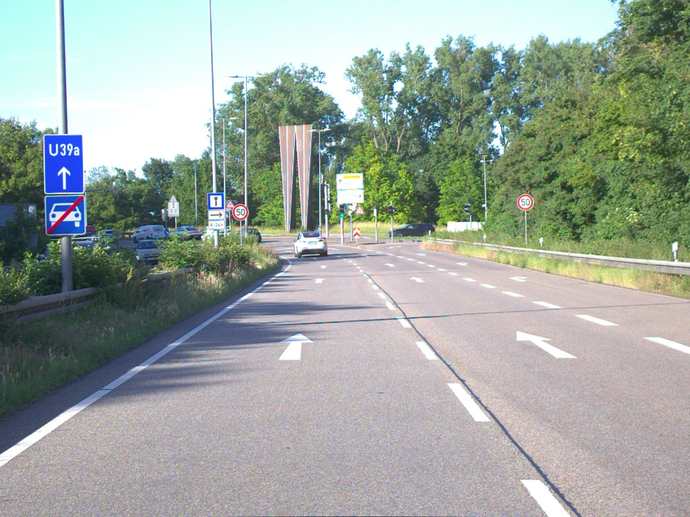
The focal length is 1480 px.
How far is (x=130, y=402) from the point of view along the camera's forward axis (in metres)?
13.7

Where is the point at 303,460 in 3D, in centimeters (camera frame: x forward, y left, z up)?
(1018, 28, -138)

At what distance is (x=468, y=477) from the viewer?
9491 millimetres

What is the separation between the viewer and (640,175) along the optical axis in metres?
64.1

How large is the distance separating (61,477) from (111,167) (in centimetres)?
1338

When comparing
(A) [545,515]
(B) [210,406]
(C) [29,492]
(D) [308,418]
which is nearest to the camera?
(A) [545,515]

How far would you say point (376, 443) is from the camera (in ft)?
36.2

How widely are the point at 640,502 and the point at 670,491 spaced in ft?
1.47

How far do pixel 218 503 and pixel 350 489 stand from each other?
35.9 inches

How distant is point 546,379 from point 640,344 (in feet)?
15.9

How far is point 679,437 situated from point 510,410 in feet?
6.63

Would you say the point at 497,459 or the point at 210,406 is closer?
the point at 497,459

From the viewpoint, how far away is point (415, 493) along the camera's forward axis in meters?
8.85

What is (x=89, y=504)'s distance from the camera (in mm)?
8546

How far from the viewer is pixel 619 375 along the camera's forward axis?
16.2 metres

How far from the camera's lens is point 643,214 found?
62289 mm

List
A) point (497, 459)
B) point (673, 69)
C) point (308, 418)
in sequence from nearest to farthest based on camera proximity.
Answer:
point (497, 459) → point (308, 418) → point (673, 69)

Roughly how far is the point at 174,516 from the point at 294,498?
0.88 meters

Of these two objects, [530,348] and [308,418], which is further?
[530,348]

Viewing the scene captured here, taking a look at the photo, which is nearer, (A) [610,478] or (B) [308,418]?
(A) [610,478]

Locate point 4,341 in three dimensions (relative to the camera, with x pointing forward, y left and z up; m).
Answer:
(16.01, 3.69, -0.90)

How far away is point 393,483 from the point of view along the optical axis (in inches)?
364

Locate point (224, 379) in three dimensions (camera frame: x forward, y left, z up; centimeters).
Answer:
(1593, 131, -130)
